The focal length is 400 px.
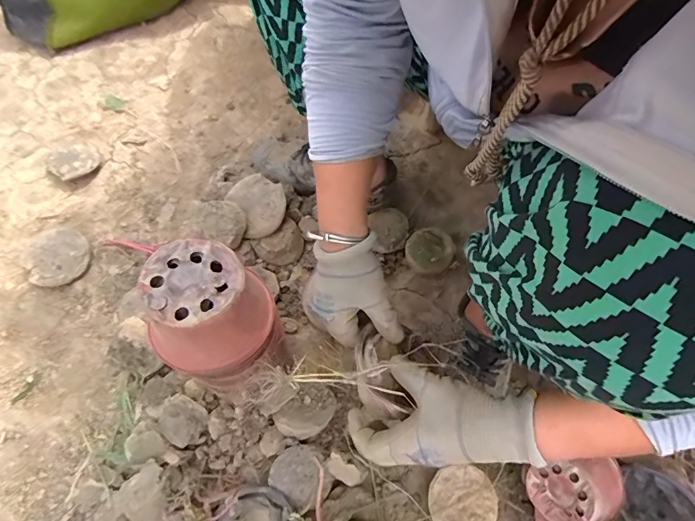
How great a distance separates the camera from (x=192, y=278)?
0.301m

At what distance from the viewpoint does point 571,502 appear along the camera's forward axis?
389 millimetres

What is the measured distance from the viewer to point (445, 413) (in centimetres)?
30.8

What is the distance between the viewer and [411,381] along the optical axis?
0.348 m

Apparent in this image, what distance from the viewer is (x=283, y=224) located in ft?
1.946

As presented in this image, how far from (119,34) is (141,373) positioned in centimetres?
71.4

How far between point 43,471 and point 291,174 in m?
0.476

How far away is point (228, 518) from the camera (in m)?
0.450

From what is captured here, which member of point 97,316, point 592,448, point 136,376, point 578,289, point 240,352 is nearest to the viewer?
point 578,289

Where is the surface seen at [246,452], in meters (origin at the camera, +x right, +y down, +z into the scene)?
(-0.117, 0.226, 0.487)

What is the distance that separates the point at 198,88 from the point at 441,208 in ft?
1.696

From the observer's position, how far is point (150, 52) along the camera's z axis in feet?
2.765

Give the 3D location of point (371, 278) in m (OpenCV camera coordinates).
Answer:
(0.024, 0.017, 0.380)

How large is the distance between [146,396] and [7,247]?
0.347 metres

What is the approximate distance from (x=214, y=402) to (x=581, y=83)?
1.617 feet

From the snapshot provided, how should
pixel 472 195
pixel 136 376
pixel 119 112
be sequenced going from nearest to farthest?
pixel 136 376 → pixel 472 195 → pixel 119 112

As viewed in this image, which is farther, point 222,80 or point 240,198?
point 222,80

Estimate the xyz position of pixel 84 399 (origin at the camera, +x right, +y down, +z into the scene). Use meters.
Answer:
(-0.326, 0.174, 0.536)

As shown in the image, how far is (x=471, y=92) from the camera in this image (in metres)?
0.210

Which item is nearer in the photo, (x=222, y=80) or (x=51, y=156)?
(x=51, y=156)

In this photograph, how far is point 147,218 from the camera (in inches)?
25.91

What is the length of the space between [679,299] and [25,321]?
71.9cm

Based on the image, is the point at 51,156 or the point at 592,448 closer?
the point at 592,448
